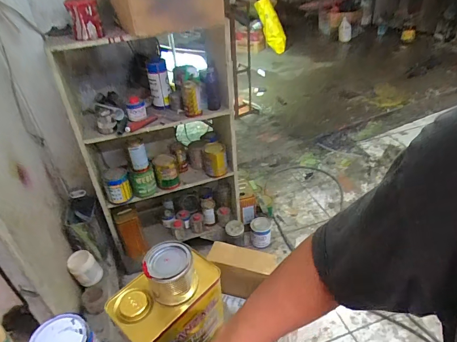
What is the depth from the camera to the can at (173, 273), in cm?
51.2
